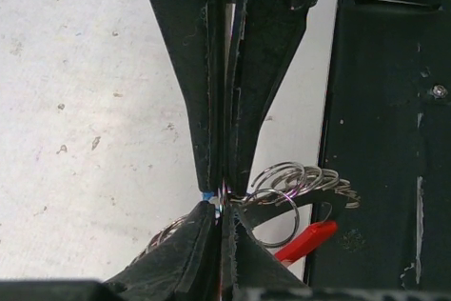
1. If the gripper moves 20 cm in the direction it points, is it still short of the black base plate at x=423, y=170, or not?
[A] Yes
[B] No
B
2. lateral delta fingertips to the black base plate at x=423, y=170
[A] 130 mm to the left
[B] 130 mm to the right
B
